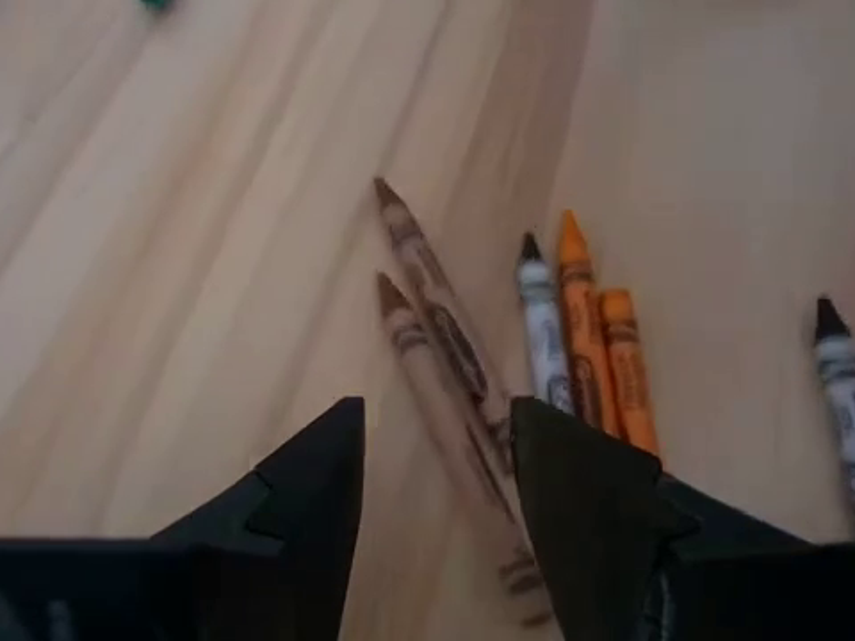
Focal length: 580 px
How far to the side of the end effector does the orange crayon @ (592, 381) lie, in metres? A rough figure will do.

right 0.04 metres

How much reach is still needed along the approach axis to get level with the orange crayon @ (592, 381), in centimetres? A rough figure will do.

3 centimetres

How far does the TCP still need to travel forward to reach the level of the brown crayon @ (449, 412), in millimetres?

32 millimetres

